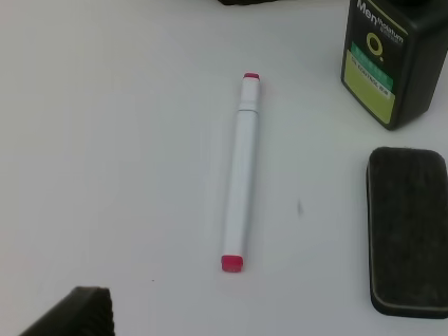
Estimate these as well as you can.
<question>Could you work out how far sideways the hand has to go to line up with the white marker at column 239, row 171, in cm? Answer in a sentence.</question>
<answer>To line the gripper up with the white marker at column 239, row 171, it needs to move 2.3 cm left.</answer>
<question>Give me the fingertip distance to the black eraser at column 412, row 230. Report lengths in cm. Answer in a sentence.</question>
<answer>The distance separating the black eraser at column 412, row 230 from the fingertips is 27.2 cm.</answer>
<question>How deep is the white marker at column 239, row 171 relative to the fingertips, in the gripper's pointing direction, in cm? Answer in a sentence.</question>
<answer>In the gripper's forward direction, the gap from the tips to the white marker at column 239, row 171 measures 27.9 cm.</answer>
